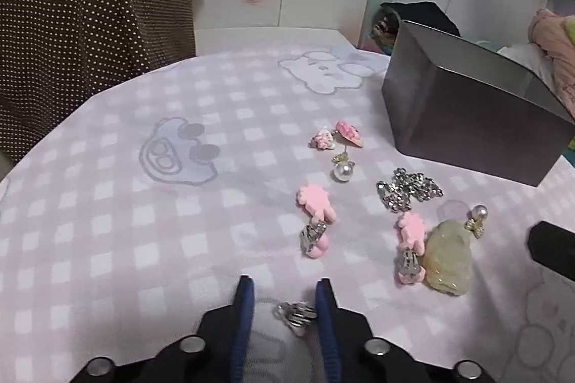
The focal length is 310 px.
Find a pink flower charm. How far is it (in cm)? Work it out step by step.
Pixel: (347, 130)
Endpoints: (336, 125), (362, 141)
Apparent size = √((362 - 336)² + (141 - 125)²) = 31 px
True size ≈ 2.0 cm
Distance from the camera = focal length · true size / apparent size = 310 · 2.0 / 31 = 20.0 cm
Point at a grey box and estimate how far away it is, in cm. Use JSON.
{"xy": [461, 105], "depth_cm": 15.9}
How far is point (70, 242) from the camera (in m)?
0.134
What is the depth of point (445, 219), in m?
0.165
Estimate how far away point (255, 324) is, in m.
0.122
